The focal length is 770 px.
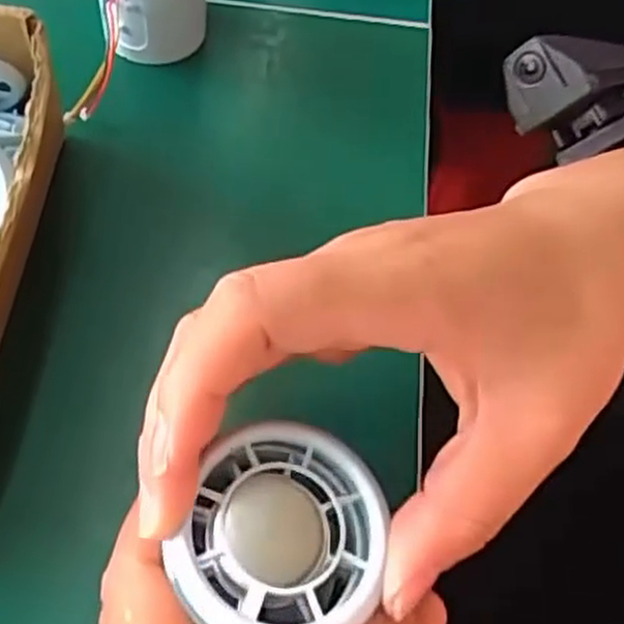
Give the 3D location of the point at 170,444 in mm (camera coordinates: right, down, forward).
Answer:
(-33, 30, 180)

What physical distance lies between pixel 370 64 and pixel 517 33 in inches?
13.51

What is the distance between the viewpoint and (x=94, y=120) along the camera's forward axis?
13.18 inches

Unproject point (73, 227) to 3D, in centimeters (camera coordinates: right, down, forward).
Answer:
(-10.4, -3.7, 32.3)

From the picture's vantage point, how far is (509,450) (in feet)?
0.66

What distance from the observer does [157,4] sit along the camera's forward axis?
0.33 m

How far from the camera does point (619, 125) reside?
272 millimetres

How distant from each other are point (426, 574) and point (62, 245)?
202 millimetres

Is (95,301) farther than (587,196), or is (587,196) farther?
(95,301)

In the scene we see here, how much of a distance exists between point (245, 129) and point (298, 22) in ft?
0.24

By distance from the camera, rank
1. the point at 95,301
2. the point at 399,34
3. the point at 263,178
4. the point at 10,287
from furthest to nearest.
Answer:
the point at 399,34, the point at 263,178, the point at 95,301, the point at 10,287

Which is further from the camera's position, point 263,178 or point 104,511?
point 263,178

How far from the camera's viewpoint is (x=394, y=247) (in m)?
0.19

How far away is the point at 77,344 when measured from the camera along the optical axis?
0.30 m

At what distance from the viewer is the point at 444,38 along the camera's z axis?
2.208 feet

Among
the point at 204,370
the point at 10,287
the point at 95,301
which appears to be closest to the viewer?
the point at 204,370

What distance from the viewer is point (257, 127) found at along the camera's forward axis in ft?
1.18

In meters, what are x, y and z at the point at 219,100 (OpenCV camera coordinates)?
(-0.045, -0.103, 0.362)

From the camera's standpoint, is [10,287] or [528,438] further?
[10,287]

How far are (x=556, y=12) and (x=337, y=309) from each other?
1.907 feet

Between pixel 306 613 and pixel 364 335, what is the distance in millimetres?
71

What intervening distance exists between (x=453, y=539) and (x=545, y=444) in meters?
0.03

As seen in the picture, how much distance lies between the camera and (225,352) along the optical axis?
0.581 feet
